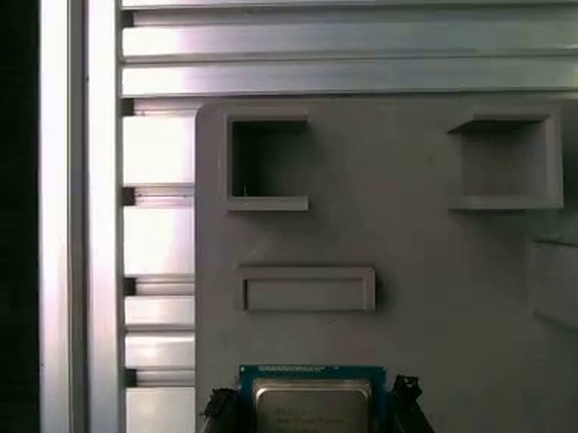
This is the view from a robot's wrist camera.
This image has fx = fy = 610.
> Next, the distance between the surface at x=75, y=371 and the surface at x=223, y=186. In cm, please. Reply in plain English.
The straight-line distance between the surface at x=75, y=371 and the surface at x=223, y=186 is 11.8 centimetres.
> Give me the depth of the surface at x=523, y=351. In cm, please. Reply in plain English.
The surface at x=523, y=351 appears at a camera distance of 26.4 centimetres.
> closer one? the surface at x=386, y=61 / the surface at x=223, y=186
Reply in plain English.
Checking the surface at x=386, y=61 against the surface at x=223, y=186, the one with less depth is the surface at x=223, y=186.
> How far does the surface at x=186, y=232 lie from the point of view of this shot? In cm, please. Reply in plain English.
From where the picture was taken, the surface at x=186, y=232 is about 26.9 centimetres away.
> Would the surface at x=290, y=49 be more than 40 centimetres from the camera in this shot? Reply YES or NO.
NO
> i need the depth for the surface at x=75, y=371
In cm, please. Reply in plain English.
From the viewpoint of this photo, the surface at x=75, y=371 is 27.1 centimetres away.
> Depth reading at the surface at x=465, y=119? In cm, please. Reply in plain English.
The surface at x=465, y=119 has a depth from the camera of 23.5 centimetres.
